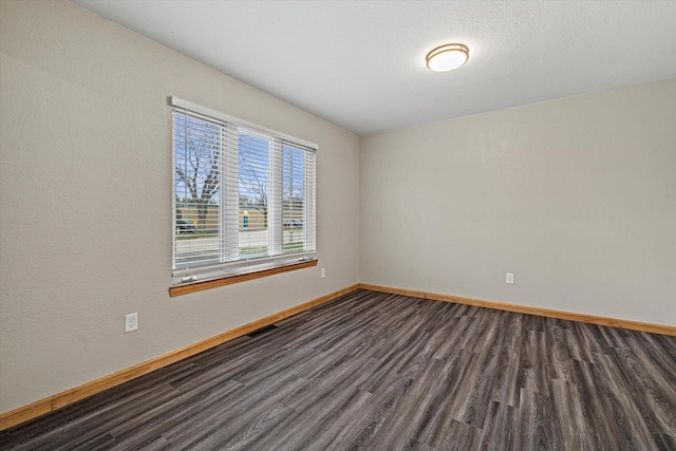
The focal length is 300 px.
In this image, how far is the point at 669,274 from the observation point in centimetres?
280

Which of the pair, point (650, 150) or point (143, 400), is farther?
point (650, 150)

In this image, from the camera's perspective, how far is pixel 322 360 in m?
2.29

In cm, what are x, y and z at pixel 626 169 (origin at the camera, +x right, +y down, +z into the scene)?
(290, -56, 296)

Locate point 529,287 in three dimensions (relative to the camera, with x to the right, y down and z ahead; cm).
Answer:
(222, 72, 342)

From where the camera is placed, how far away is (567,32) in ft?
6.72

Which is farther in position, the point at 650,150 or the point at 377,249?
the point at 377,249

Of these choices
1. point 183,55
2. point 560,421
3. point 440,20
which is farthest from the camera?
point 183,55

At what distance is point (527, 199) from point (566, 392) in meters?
2.22

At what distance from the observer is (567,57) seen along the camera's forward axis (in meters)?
2.37

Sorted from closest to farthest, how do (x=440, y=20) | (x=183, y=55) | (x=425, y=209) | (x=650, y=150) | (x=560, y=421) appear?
(x=560, y=421) < (x=440, y=20) < (x=183, y=55) < (x=650, y=150) < (x=425, y=209)

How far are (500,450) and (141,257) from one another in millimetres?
2436

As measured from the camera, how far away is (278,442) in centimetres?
146

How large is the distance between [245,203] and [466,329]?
8.28 feet

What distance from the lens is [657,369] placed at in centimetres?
214

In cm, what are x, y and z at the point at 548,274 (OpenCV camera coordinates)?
(237, 55, 332)

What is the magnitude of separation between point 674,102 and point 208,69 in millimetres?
4268

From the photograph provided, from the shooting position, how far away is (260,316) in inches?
118

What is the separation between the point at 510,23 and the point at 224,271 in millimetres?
2907

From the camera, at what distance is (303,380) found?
2016 millimetres

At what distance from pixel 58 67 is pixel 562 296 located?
4.72 metres

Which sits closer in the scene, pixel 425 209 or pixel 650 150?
pixel 650 150

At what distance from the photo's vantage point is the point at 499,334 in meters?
2.81
